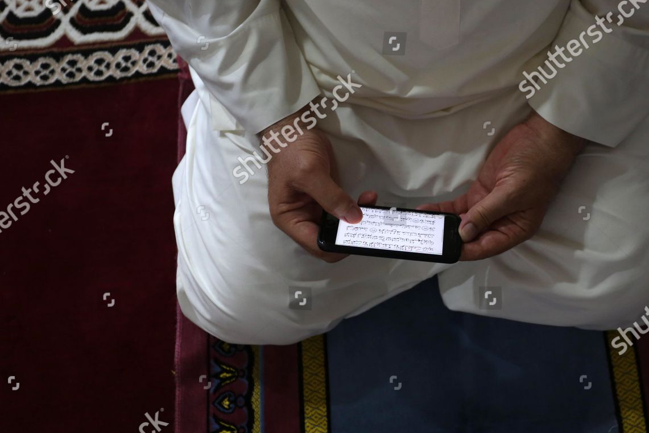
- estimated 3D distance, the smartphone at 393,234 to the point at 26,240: 57.4 cm.
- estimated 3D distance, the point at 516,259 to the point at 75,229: 59.2 cm.
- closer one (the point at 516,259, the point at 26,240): The point at 516,259.
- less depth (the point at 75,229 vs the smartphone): The smartphone.
